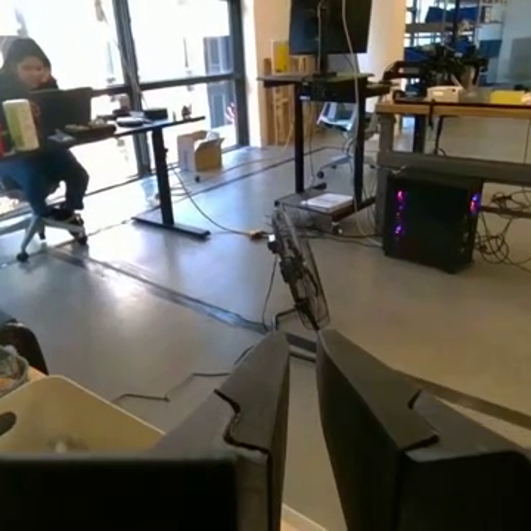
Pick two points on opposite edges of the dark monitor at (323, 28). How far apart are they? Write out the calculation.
True size ≈ 50.2 cm
Endpoints: (289, 28), (369, 28)
Apparent size = 369 − 289 = 80 px
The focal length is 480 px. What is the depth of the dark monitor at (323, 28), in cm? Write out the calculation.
Distance = focal length × true size / apparent size = 480 × 50.2 / 80 = 301.2 cm
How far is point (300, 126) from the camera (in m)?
3.449
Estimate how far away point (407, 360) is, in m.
1.922
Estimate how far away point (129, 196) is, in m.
3.950
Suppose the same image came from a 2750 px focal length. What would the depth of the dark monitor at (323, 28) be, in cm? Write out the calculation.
Distance = focal length × true size / apparent size = 2750 × 50.2 / 80 = 1725.6 cm
